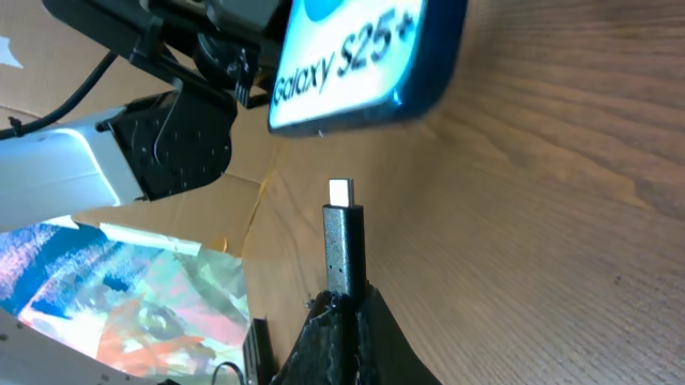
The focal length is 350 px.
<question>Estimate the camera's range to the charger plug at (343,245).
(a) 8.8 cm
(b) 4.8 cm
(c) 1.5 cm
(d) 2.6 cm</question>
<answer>(a) 8.8 cm</answer>
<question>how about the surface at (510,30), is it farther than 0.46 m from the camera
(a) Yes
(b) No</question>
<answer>(b) No</answer>
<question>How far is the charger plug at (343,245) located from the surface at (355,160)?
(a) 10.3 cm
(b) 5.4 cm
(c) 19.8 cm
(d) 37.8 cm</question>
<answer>(d) 37.8 cm</answer>
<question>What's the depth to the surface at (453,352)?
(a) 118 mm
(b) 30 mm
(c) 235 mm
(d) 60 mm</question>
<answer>(c) 235 mm</answer>
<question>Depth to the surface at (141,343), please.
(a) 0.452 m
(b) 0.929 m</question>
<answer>(b) 0.929 m</answer>
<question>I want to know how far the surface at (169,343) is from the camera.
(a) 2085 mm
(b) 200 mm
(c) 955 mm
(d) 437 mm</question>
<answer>(c) 955 mm</answer>
